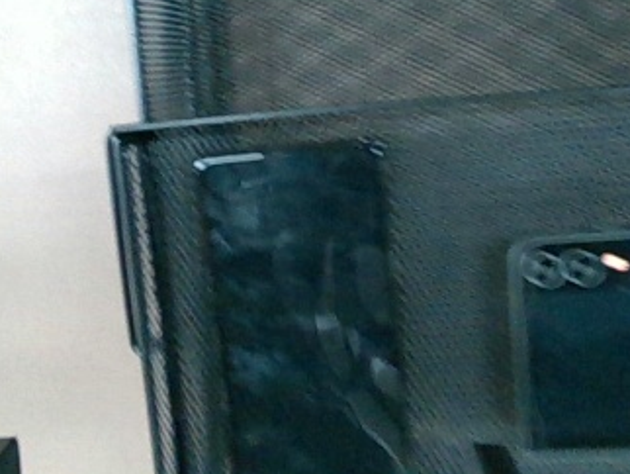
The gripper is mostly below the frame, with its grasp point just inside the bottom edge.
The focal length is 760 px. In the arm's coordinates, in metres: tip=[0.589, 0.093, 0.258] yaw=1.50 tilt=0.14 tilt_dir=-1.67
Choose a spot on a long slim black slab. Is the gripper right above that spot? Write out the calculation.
Long slim black slab: pixel (304, 341)
Going straight down, the gripper lands at: (316, 304)
Error right in the picture: about -0.005 m
Error up in the picture: about -0.014 m
Picture right, in the arm's axes = (cos(yaw), sin(yaw)) = (cos(1.50), sin(1.50)) = (0.071, 0.997)
Picture up, in the arm's axes = (-sin(yaw), cos(yaw)) = (-0.997, 0.071)
Move = error right * picture right + error up * picture up = -0.005 * (0.071, 0.997) + (-0.014) * (-0.997, 0.071) = (0.014, -0.006) m
New position = tip + move = (0.589, 0.093) + (0.014, -0.006) = (0.603, 0.087) m
Distance to move = sqrt(0.014^2 + (-0.006)^2) = 0.015 m
Lined up (within 0.02 m)? 0.015 < 0.02, so yes
